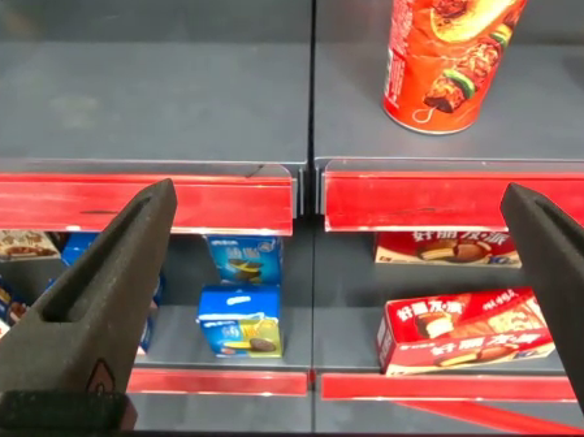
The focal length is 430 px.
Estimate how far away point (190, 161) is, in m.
0.271
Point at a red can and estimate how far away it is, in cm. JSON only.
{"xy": [450, 46], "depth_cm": 23.3}
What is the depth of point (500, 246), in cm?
62.3
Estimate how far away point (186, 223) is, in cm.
27.9
